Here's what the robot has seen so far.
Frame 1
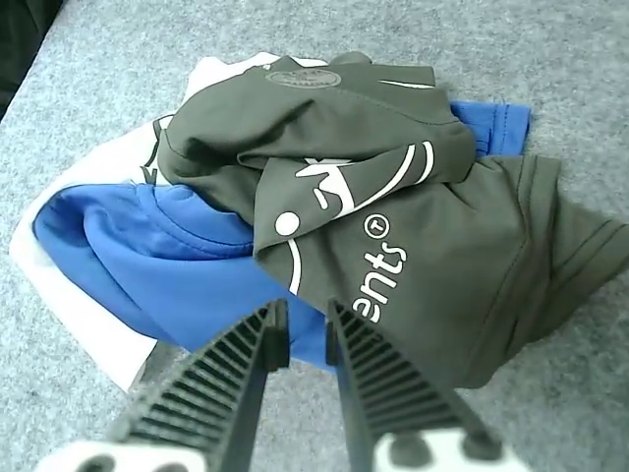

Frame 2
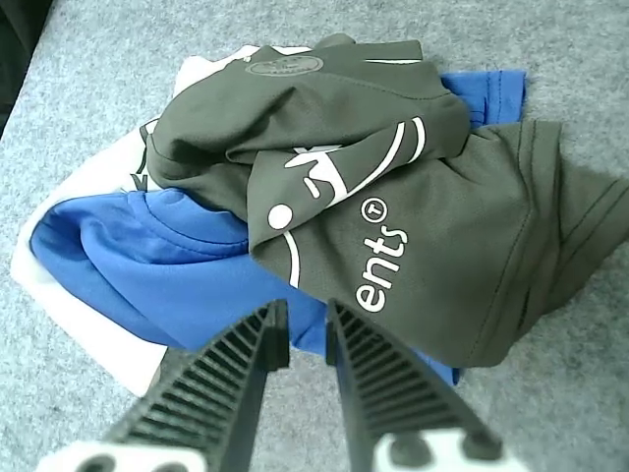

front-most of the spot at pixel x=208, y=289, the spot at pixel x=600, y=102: the spot at pixel x=208, y=289
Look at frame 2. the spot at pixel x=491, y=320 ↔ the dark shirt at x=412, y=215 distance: 6 centimetres
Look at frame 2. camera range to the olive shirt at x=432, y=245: 21 centimetres
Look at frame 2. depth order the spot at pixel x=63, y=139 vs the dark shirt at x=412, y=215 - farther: the spot at pixel x=63, y=139
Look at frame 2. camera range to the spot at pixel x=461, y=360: 20 centimetres
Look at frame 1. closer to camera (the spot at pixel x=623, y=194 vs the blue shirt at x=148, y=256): the blue shirt at x=148, y=256
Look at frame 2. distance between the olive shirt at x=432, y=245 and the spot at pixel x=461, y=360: 5 centimetres
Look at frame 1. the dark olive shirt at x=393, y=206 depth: 22 centimetres
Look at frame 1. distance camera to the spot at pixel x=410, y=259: 21 centimetres
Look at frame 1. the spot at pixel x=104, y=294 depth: 21 centimetres
